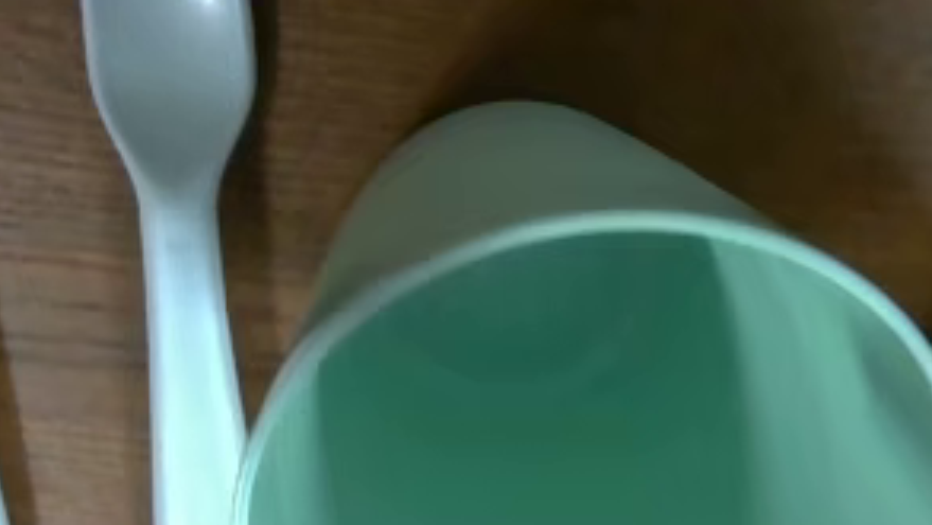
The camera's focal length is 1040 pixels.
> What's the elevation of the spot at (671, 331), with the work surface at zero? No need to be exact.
approximately 16 millimeters
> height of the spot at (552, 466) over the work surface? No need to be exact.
approximately 30 millimeters
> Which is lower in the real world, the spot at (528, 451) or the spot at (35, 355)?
the spot at (35, 355)
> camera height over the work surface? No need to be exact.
approximately 171 millimeters
